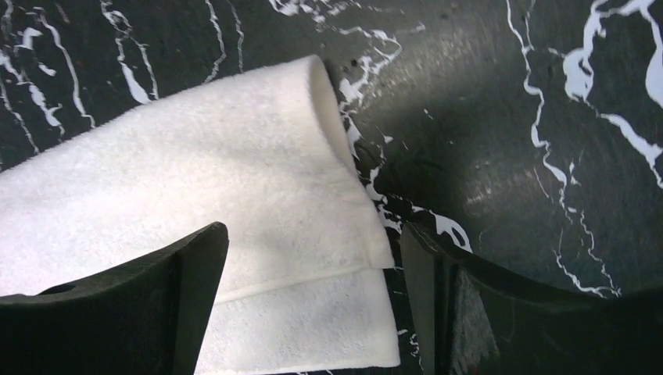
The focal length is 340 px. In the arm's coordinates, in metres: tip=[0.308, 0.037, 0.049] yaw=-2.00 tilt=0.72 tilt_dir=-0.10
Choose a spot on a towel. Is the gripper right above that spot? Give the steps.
Towel: at (227, 154)
Spot straight below the gripper: (329, 213)
Error right in the image ≈ -0.052 m
Error up in the image ≈ 0.030 m
Image right, in the arm's axes = (cos(yaw), sin(yaw)) = (cos(-2.00), sin(-2.00)) = (-0.416, -0.909)
Image up, in the arm's axes = (-sin(yaw), cos(yaw)) = (0.909, -0.416)
Move = error right × image right + error up × image up = -0.052 × (-0.416, -0.909) + 0.030 × (0.909, -0.416) = (0.049, 0.035) m
New position = tip + move = (0.308, 0.037) + (0.049, 0.035) = (0.357, 0.072) m
Distance to move = √(0.049² + 0.035²) = 0.060 m
Lined up (within 0.02 m)? 0.060 ≥ 0.02, so no
